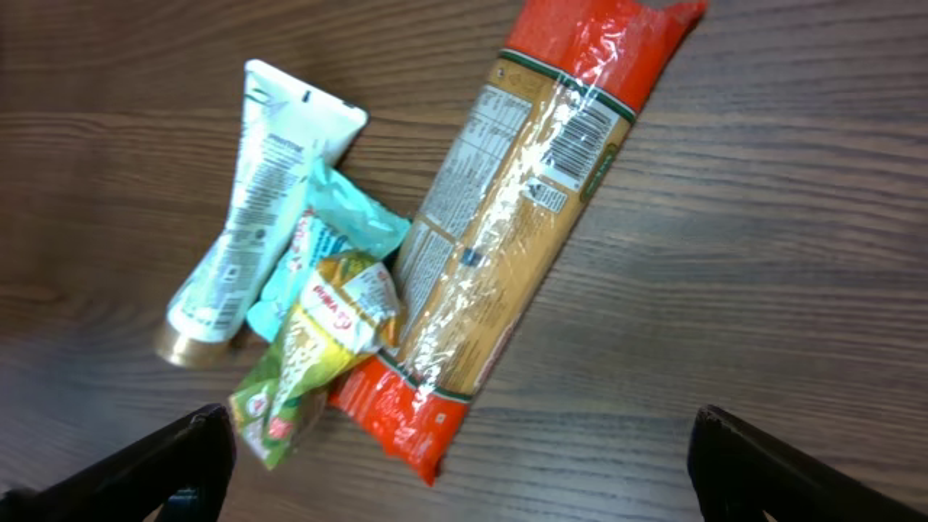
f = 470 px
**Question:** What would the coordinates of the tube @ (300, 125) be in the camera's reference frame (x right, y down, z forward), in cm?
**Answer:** (-9.9, -8.4, 29.3)

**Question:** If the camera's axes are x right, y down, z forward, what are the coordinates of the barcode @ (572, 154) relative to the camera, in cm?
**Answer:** (5.7, -5.3, 23.9)

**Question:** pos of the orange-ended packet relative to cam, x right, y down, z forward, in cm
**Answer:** (6.3, -10.2, 23.0)

